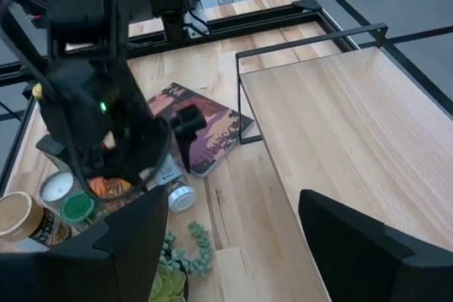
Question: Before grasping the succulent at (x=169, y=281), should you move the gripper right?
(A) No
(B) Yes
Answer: (A) No

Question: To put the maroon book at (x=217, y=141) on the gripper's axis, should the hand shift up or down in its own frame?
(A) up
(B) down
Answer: (B) down

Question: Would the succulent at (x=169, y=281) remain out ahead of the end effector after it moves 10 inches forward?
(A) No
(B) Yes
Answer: (A) No

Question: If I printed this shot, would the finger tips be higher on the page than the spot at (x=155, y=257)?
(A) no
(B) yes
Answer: (B) yes

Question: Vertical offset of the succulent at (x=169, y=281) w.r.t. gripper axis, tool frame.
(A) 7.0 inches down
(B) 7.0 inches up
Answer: (A) 7.0 inches down

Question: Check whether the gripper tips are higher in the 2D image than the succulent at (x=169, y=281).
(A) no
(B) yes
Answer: (B) yes

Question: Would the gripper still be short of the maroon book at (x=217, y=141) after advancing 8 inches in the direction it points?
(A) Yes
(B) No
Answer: (A) Yes

